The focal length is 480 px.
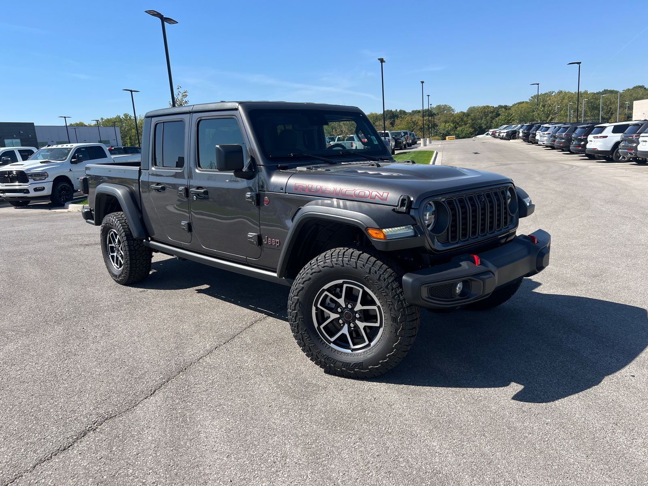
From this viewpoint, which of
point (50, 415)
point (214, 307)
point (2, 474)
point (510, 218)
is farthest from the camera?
point (214, 307)

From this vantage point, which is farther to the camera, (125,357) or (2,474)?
(125,357)

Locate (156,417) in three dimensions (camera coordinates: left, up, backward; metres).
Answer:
(1.08, -1.13, -3.07)

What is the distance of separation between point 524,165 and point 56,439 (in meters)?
22.1

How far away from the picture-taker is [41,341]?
437cm

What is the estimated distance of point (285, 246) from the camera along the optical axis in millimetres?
3736

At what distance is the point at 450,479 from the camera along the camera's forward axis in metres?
2.42

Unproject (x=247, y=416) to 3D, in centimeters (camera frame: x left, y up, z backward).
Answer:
(49, -111, -305)

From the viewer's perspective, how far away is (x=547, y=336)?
159 inches

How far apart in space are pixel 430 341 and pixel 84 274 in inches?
197

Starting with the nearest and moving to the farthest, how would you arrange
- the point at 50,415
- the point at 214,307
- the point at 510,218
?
1. the point at 50,415
2. the point at 510,218
3. the point at 214,307

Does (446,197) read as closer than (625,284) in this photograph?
Yes

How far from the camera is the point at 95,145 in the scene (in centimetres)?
1689

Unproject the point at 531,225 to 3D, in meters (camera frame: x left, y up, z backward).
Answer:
(-3.70, 0.31, -8.50)

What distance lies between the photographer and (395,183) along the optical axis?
10.7 ft

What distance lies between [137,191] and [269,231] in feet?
7.76

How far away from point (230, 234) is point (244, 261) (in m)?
0.29

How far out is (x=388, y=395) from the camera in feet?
10.7

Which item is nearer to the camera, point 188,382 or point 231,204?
point 188,382

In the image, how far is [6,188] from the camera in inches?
608

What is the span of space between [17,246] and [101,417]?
7.27 m

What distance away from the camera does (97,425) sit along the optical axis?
2994 mm

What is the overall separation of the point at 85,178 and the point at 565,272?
6426mm
